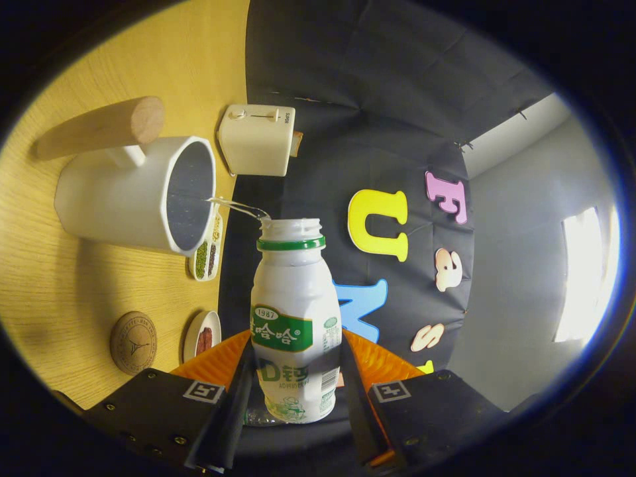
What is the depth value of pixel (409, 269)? 92.2 centimetres
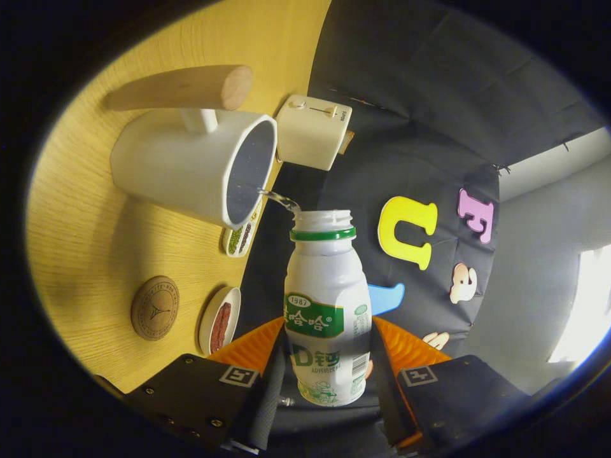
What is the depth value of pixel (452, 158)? 96.9 centimetres
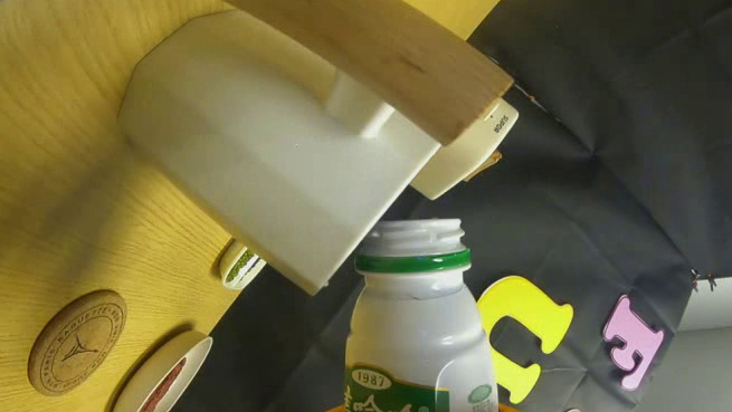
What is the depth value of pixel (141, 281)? 23.0 centimetres
